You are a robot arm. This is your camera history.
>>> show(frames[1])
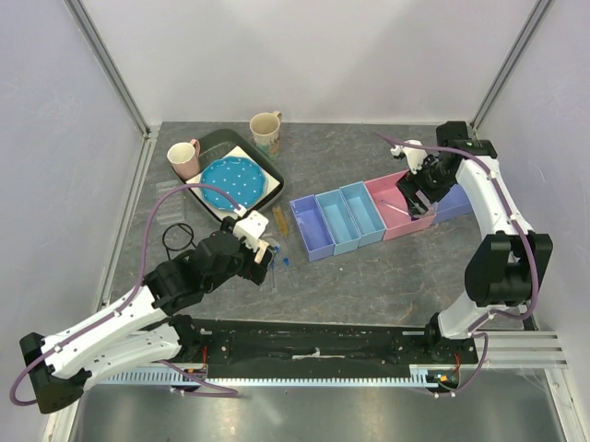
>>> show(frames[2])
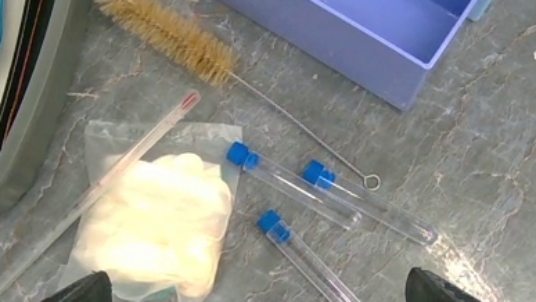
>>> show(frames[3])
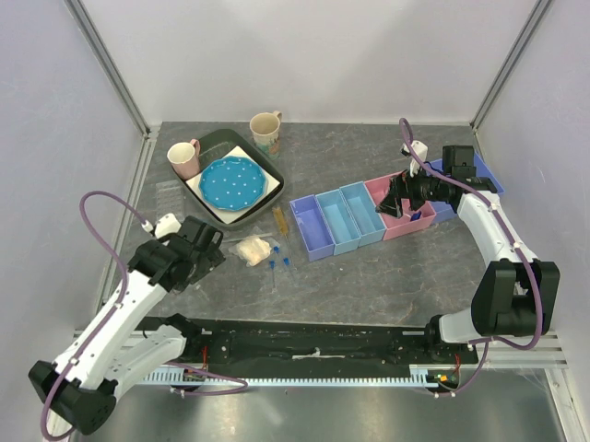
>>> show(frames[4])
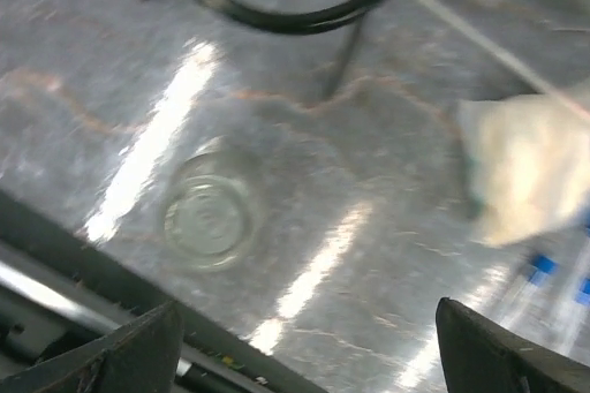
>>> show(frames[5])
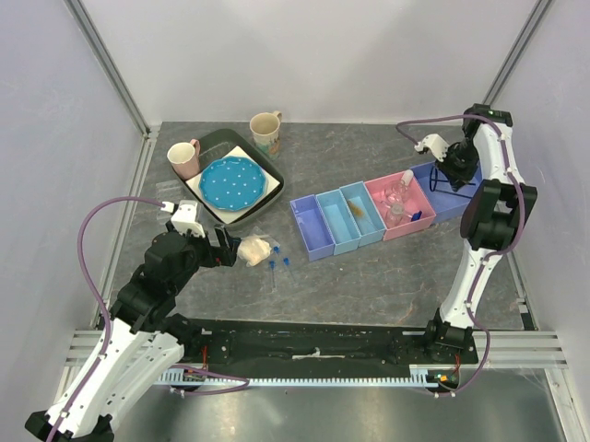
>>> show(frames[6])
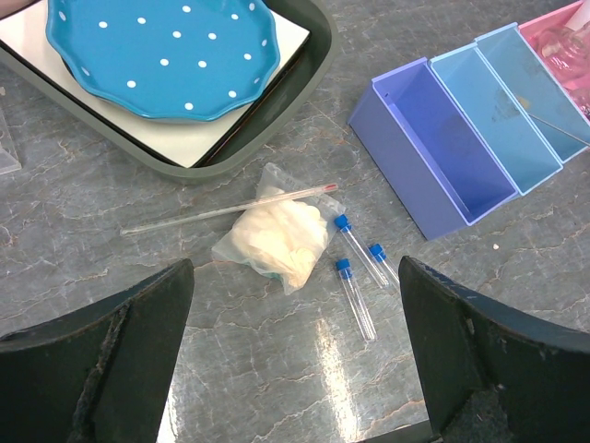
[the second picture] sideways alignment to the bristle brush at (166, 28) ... left by 6 cm
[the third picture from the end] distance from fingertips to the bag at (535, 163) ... 17 cm
